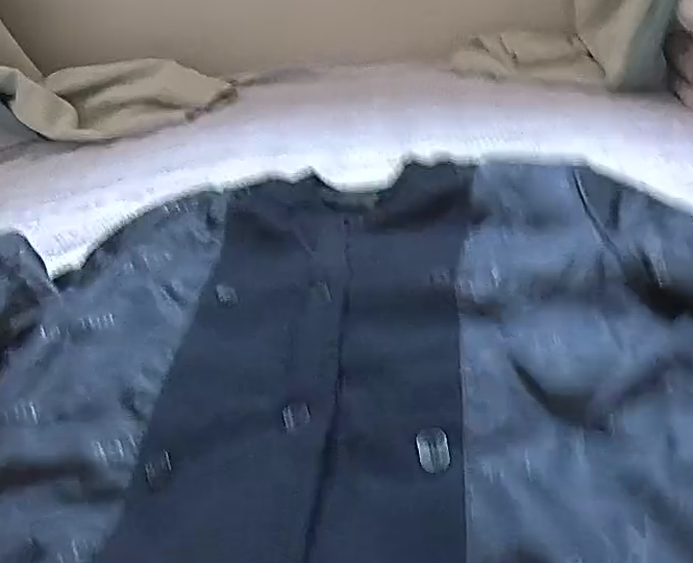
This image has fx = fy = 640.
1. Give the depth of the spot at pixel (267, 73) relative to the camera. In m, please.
1.091
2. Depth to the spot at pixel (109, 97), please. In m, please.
1.002
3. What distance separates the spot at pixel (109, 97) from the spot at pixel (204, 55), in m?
0.190
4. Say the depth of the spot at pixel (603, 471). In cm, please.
24.8
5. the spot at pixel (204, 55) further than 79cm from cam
Yes.
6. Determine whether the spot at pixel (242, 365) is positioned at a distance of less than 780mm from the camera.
Yes.
